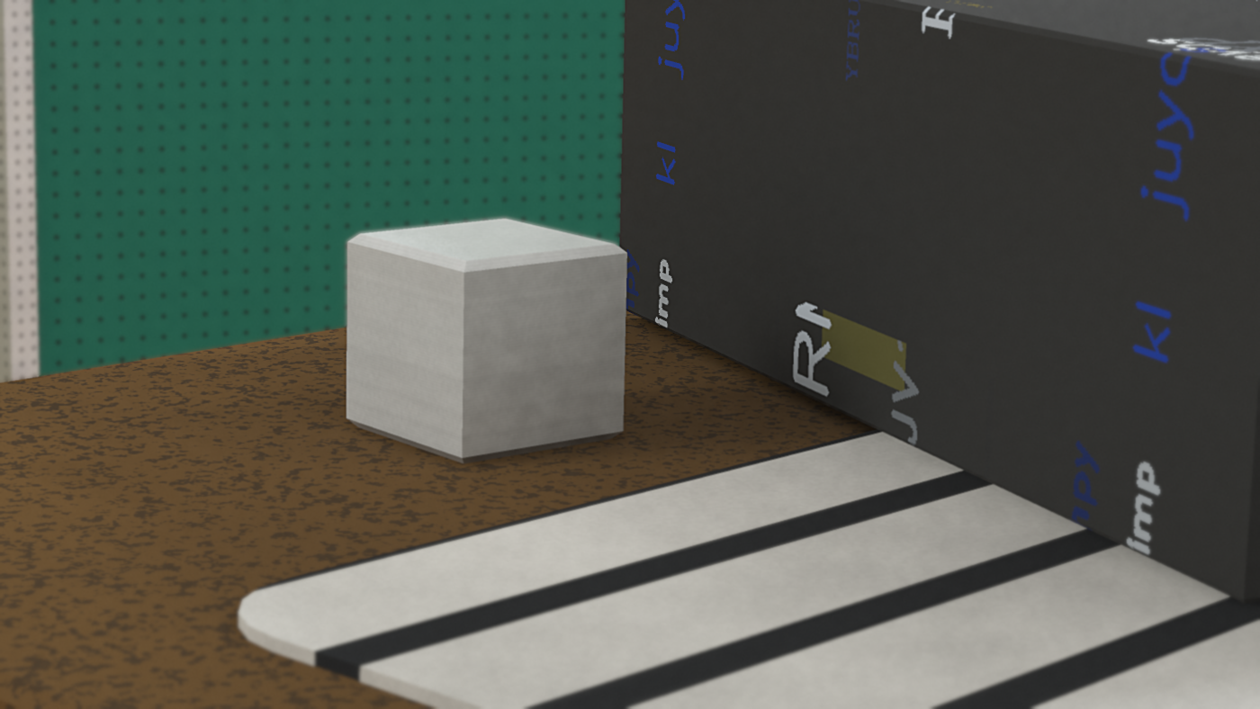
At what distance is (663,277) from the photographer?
19.14 inches

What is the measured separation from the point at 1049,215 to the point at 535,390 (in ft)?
0.257

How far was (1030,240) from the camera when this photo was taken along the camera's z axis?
0.377 m

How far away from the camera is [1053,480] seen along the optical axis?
0.376 meters

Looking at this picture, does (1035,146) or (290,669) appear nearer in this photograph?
(290,669)

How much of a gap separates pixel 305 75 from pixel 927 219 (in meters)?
2.962

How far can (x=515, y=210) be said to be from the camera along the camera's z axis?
3.444 m

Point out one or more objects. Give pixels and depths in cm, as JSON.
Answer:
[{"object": "block", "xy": [485, 337], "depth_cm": 40.0}]

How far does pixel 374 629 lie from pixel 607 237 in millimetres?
3176

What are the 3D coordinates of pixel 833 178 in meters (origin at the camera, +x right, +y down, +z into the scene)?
(0.030, -0.026, 0.427)

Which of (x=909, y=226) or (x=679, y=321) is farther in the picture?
(x=679, y=321)

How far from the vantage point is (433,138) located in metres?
3.390

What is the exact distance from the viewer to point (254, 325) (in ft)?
11.016

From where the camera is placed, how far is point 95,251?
3.274 m

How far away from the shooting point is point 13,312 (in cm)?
322.7

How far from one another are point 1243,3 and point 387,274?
128 millimetres

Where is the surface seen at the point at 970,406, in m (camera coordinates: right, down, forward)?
(0.046, 0.007, 0.394)
